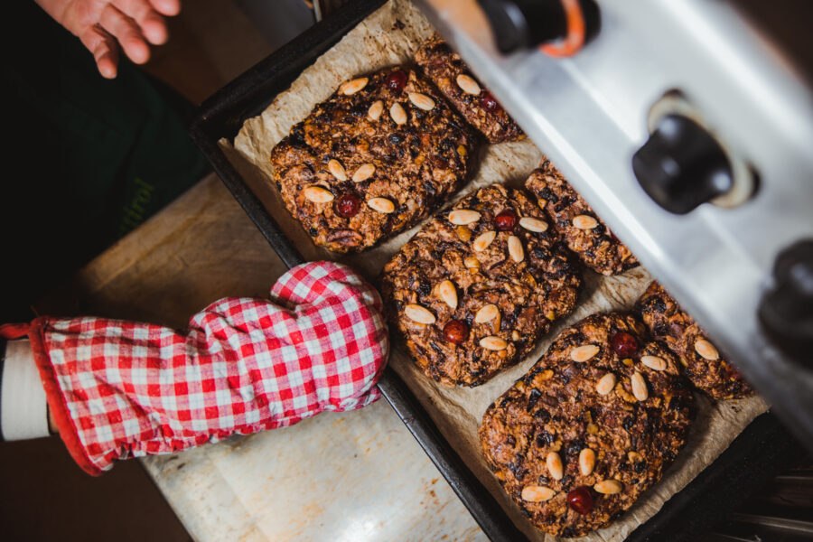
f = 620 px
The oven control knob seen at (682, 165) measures 5.5 centimetres across.
